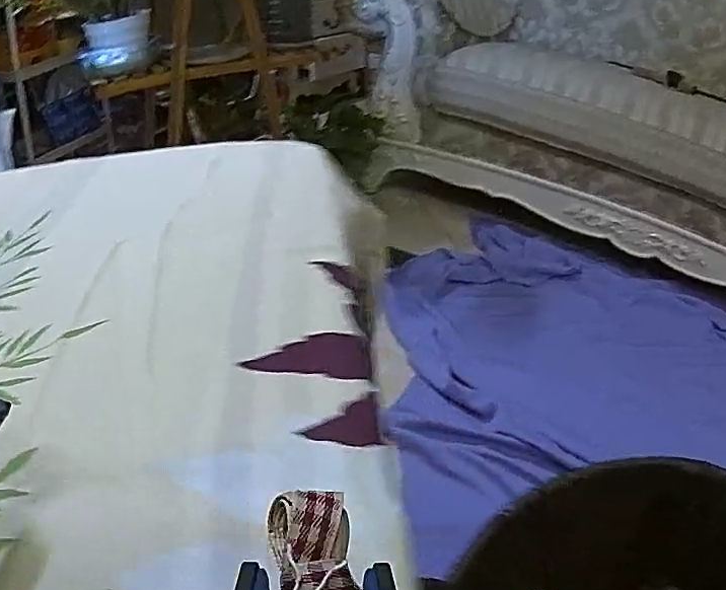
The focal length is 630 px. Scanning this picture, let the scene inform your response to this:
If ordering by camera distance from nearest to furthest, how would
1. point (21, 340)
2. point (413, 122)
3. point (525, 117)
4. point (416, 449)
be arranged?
1. point (21, 340)
2. point (416, 449)
3. point (525, 117)
4. point (413, 122)

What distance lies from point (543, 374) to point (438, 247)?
0.521 meters

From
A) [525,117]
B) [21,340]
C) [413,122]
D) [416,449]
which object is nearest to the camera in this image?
[21,340]

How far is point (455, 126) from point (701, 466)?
1494 mm

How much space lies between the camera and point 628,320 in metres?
1.372

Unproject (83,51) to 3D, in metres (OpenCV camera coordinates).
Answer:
(-0.619, -0.596, 1.277)

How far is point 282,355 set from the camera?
0.782 feet

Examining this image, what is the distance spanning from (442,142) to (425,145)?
0.057 metres

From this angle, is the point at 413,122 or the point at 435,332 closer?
the point at 435,332

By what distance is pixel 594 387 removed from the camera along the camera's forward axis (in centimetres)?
117.4

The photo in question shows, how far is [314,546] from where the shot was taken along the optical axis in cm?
11.0

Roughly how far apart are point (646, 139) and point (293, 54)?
2.805 ft

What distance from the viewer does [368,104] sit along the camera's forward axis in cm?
179.2

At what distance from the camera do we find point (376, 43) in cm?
172.9

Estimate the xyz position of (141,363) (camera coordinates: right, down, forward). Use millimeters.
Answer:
(-86, 25, 234)

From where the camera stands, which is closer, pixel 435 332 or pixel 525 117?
pixel 435 332

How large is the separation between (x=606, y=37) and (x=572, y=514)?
1984 millimetres

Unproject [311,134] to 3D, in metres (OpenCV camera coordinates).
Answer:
(-0.128, -0.428, 1.617)

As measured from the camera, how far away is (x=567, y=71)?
1.510 metres

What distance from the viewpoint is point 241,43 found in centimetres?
139.2

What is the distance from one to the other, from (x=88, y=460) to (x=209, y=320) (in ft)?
0.278

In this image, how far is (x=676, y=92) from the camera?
4.720 ft

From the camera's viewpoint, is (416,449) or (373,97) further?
(373,97)
